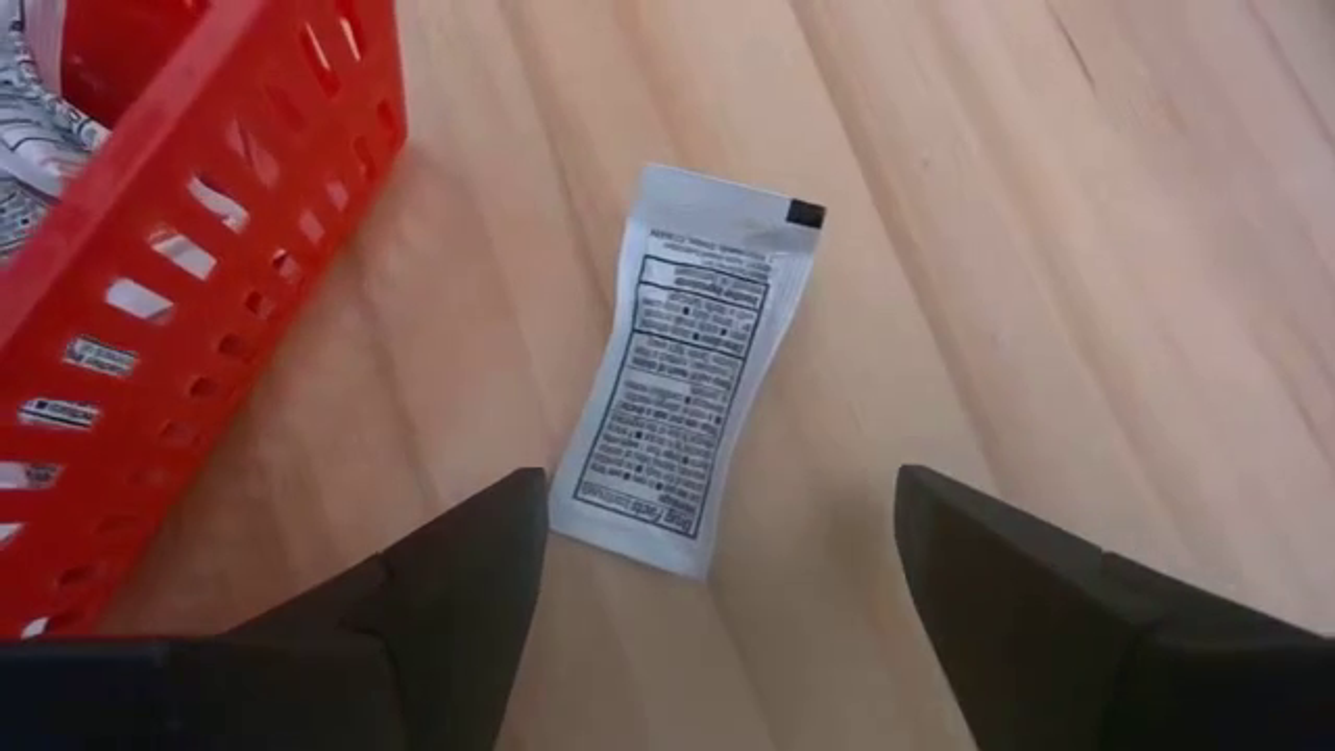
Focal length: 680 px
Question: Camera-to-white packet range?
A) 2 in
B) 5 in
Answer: B

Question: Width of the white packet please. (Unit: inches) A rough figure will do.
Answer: 1 in.

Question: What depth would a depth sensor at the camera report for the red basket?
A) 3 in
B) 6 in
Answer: A

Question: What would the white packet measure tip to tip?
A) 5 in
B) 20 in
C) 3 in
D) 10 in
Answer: C

